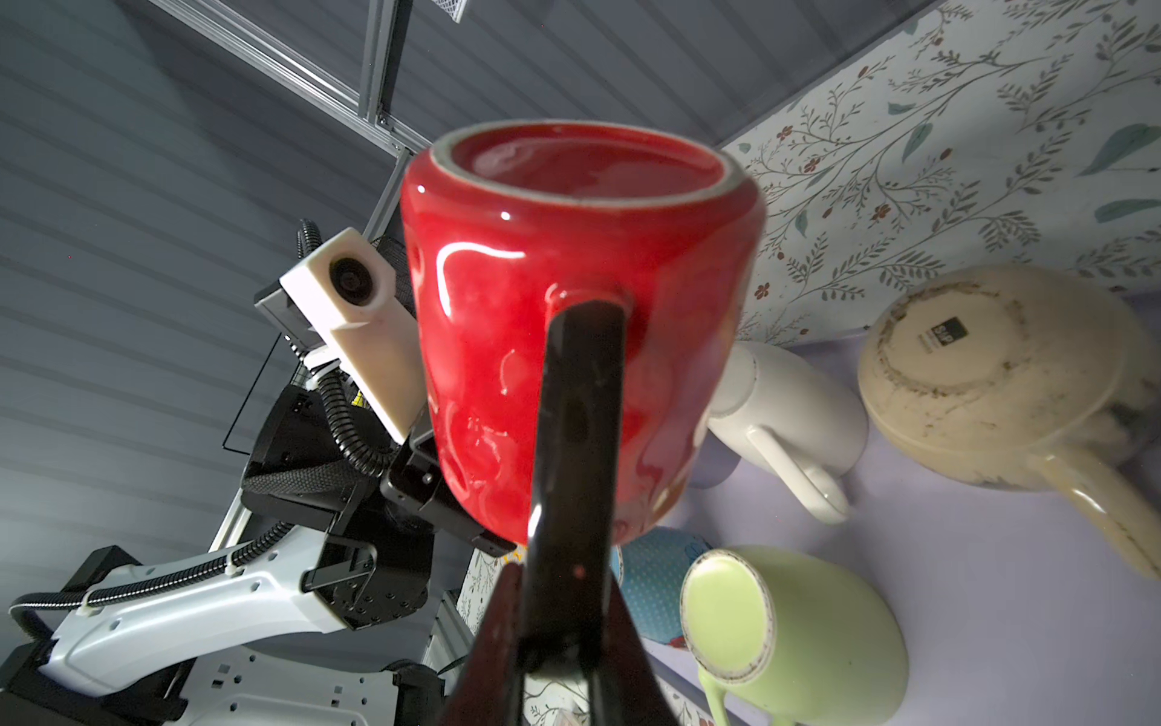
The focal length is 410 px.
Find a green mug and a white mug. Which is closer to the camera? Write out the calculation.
Green mug: pixel (792, 631), depth ≈ 19.4 cm
White mug: pixel (788, 417), depth ≈ 25.4 cm
Compare the depths: 19.4 < 25.4
Closer to the camera: green mug
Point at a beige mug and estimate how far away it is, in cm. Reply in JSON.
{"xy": [1010, 366], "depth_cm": 16.6}
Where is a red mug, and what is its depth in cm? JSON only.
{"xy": [554, 215], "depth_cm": 6.7}
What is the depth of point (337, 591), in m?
0.259
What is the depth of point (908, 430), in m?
0.198
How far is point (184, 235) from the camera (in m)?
0.644
